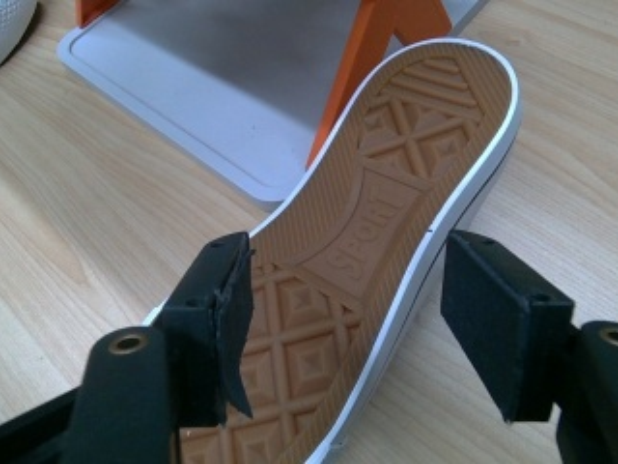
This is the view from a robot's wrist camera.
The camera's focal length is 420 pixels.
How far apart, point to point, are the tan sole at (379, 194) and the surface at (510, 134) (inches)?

I get 2.2 in.

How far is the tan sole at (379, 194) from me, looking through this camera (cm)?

I'd say 16.7 cm.

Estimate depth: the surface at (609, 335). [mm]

Somewhere near 66 mm.

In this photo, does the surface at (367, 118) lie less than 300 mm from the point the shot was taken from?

yep

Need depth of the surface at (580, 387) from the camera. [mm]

Depth: 65 mm.

